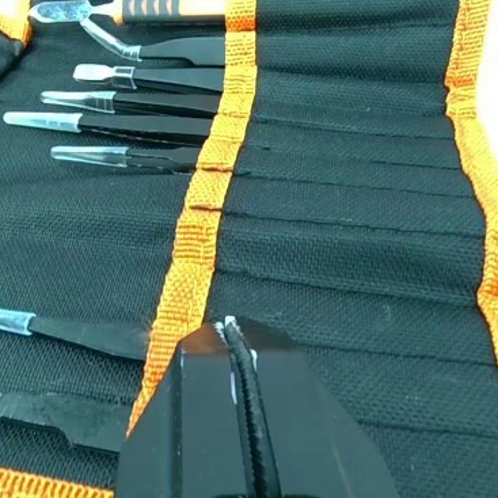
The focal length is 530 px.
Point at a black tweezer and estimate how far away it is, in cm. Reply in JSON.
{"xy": [95, 101], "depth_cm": 16.1}
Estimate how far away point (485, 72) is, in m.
0.159
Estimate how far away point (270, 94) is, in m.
0.156
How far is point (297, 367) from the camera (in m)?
0.073
